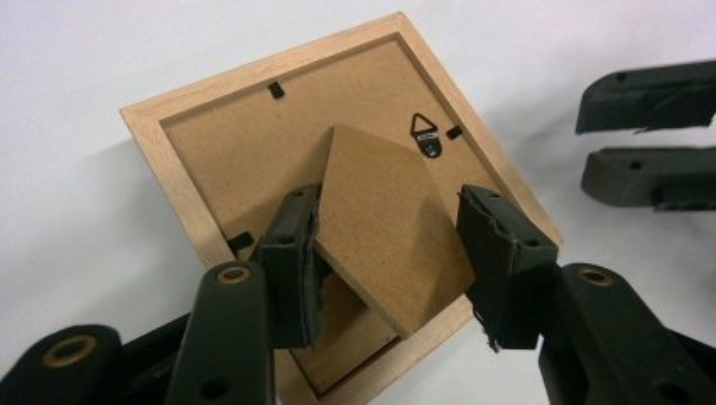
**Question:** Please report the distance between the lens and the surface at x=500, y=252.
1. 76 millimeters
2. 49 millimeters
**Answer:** 1

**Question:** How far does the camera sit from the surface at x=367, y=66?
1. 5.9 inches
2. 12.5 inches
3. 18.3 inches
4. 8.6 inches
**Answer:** 1

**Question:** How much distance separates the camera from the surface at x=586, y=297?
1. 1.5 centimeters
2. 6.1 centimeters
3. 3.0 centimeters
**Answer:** 2

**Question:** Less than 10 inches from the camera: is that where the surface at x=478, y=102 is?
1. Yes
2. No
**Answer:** 1

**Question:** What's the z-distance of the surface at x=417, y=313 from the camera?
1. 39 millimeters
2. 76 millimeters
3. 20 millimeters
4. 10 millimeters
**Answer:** 2

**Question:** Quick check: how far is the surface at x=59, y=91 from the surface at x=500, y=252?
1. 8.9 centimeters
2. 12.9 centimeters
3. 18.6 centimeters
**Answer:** 3

